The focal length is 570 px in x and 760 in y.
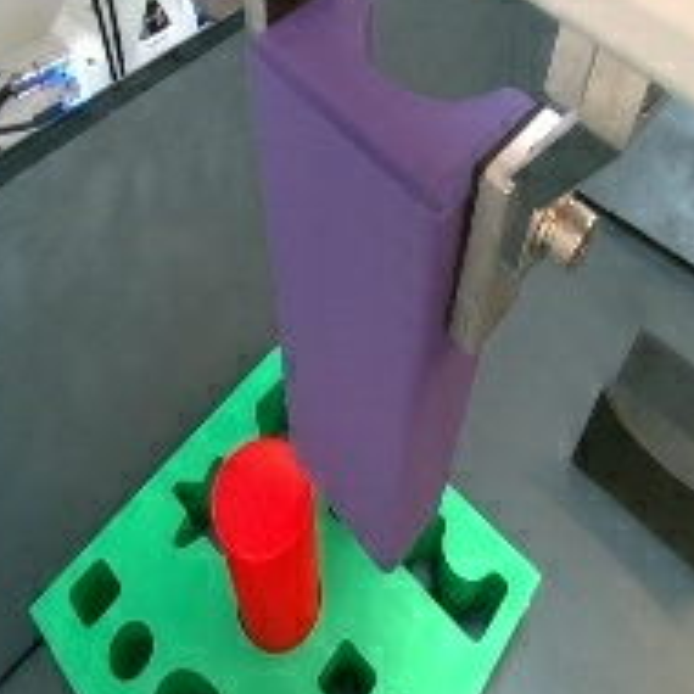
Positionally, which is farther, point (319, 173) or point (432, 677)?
point (432, 677)

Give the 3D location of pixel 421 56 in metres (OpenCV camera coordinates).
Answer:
(0.076, -0.220, 0.572)

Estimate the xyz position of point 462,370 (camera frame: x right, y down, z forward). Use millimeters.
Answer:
(34, 5, 168)

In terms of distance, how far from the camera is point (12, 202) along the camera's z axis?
0.379 metres

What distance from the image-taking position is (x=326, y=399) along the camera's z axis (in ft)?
0.625

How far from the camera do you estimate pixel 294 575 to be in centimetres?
29.1

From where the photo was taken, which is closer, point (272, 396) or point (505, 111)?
point (505, 111)

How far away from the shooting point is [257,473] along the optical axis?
28.8 cm

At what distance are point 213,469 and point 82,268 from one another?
0.468 feet

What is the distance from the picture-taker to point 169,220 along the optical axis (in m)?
0.439

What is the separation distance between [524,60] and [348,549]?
0.478 meters

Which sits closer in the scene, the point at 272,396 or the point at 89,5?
the point at 272,396

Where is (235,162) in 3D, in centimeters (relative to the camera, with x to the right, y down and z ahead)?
(-9.2, -11.4, 46.7)

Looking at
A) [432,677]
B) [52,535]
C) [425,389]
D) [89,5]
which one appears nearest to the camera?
[425,389]

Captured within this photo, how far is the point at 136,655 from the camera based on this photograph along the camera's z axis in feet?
1.212

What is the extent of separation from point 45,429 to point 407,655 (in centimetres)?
26.6

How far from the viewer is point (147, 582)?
0.364 m

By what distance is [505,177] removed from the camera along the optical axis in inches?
4.17

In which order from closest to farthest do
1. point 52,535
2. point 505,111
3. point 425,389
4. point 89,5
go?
1. point 505,111
2. point 425,389
3. point 52,535
4. point 89,5

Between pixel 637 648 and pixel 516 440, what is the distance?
139 mm

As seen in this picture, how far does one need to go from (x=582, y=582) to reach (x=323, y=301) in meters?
0.343

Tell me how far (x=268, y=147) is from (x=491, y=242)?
0.205ft

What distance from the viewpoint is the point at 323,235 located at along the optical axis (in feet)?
0.468
